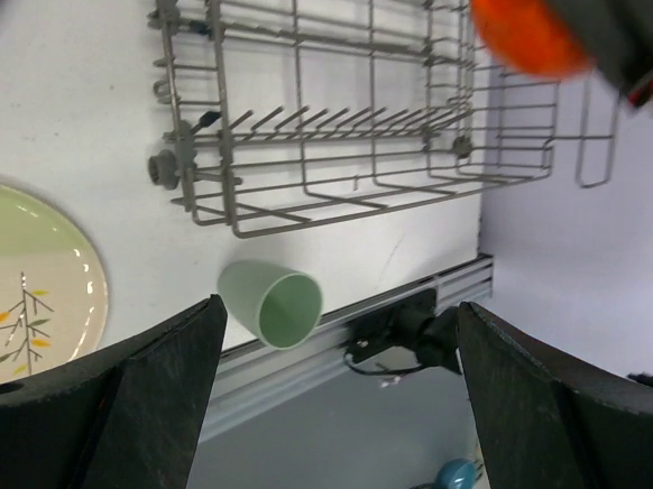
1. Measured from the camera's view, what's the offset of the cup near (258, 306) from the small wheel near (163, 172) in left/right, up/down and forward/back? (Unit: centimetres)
7.9 to the right, 11.9 down, 2.0 forward
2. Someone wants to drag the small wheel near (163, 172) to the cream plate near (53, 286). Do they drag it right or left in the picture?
left
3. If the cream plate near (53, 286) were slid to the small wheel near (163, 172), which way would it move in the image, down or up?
up
